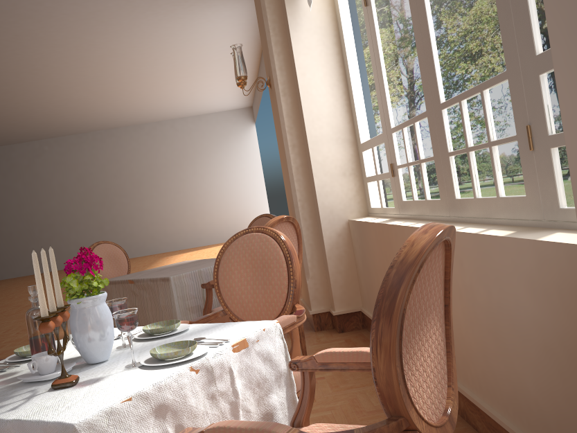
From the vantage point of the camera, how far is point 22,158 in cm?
1832

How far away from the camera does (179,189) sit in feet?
61.5

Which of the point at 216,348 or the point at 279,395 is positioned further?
the point at 279,395

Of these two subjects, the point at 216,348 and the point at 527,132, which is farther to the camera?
the point at 527,132

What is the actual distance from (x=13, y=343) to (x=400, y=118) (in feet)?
16.0

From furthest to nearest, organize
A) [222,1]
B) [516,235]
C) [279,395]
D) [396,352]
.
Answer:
[222,1] > [516,235] > [279,395] > [396,352]

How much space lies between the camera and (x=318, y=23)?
4.40 meters

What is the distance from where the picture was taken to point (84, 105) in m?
14.5

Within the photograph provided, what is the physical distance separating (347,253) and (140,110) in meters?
13.1

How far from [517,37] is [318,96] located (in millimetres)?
2559

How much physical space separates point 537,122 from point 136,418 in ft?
4.66

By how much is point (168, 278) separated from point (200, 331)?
74.0 inches

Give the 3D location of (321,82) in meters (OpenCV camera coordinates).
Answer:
(0.23, -0.96, 4.41)

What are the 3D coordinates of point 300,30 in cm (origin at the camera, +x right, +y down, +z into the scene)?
(8, -133, 439)

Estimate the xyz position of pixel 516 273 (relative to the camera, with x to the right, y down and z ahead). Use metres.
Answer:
(0.67, 0.17, 1.85)

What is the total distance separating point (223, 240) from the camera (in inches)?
744

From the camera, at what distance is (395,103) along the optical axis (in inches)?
132

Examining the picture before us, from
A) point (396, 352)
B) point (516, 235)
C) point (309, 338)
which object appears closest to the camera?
point (396, 352)

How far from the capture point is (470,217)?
2.53 metres

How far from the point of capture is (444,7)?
247cm

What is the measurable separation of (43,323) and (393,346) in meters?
0.76

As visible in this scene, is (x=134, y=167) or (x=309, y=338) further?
(x=134, y=167)

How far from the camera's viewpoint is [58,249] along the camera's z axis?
1846cm
